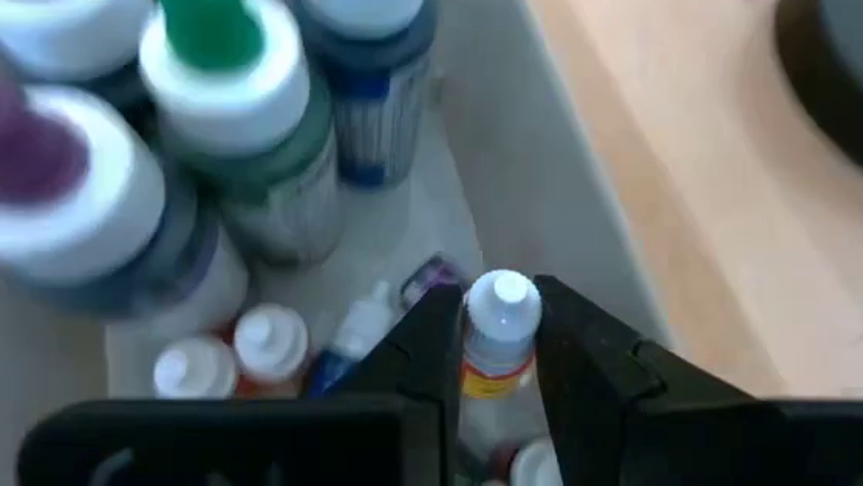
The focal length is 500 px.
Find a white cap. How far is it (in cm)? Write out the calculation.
Location: (271, 330)
Edge pixels: (271, 305), (271, 381)
Apparent size = 381 - 305 = 76 px
Real size: about 1.8 cm
Distance = focal length * real size / apparent size = 500 * 1.8 / 76 = 11.8 cm
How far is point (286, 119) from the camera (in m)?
0.098
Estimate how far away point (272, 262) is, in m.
0.161
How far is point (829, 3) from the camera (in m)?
0.219
